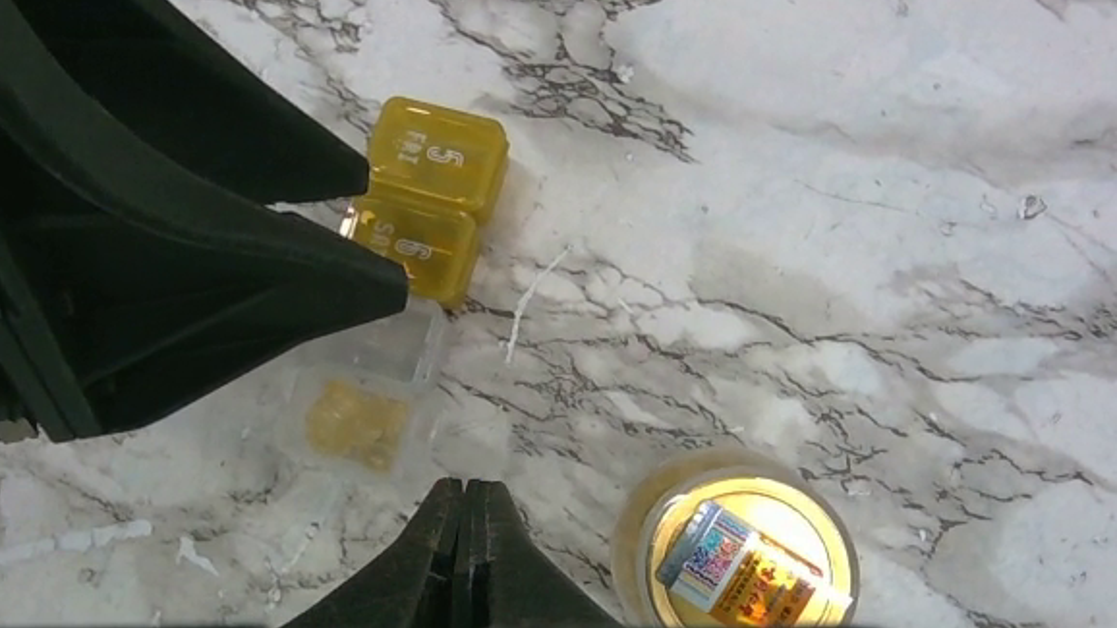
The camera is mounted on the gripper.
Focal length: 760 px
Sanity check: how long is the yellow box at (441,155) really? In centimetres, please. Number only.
4.3

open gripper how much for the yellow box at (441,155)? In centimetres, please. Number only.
2.9

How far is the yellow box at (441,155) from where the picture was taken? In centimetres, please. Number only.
22.9

